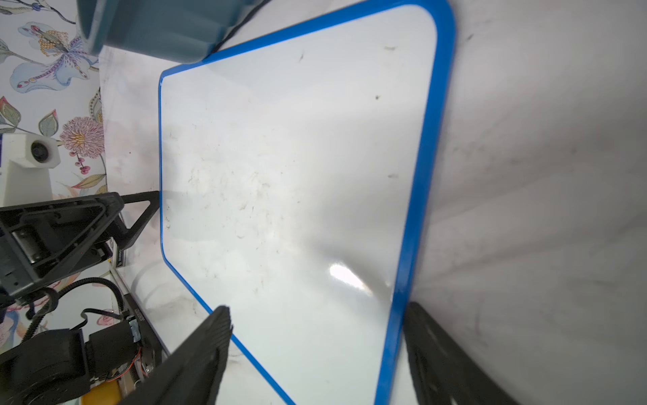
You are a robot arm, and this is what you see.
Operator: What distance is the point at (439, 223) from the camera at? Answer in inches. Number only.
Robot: 3.4
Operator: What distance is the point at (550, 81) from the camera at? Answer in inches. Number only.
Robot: 2.5
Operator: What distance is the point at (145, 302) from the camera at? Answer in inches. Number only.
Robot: 14.8
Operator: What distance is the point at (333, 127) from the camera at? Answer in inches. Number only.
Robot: 4.4
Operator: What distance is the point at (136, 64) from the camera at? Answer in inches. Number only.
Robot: 12.3
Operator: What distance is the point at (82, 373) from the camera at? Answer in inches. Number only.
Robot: 12.9
